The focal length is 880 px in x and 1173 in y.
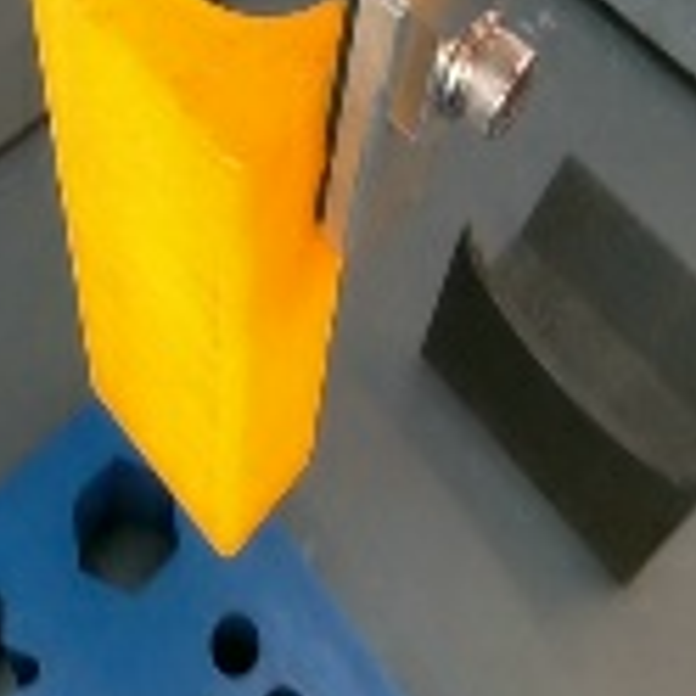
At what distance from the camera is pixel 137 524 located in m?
0.382

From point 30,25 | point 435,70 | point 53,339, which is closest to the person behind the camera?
point 435,70

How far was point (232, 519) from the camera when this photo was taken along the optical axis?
17.6 centimetres

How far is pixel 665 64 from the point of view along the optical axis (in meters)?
0.562

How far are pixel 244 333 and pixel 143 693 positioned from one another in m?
0.210

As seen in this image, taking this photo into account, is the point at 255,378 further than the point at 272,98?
Yes

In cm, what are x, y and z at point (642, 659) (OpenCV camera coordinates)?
(12.2, 9.8, 41.0)

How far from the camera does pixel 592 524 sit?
41.8cm

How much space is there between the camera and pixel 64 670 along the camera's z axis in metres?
0.311

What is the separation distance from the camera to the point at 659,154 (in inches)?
20.90

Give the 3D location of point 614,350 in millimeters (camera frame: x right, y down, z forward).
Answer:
(128, 0, 462)

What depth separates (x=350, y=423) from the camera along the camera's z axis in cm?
42.9

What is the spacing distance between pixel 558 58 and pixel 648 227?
0.323 ft

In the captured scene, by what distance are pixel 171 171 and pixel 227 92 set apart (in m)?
0.013

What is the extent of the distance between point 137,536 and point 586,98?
0.329 m

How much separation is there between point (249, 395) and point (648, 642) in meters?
0.313

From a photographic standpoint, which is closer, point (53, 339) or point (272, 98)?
point (272, 98)

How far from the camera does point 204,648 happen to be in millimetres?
325

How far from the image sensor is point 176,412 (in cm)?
16.5

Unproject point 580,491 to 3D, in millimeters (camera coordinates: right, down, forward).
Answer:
(99, 46, 412)

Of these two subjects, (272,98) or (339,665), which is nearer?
(272,98)

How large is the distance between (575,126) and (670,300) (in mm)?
110

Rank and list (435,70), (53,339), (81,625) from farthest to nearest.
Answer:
(53,339) → (81,625) → (435,70)
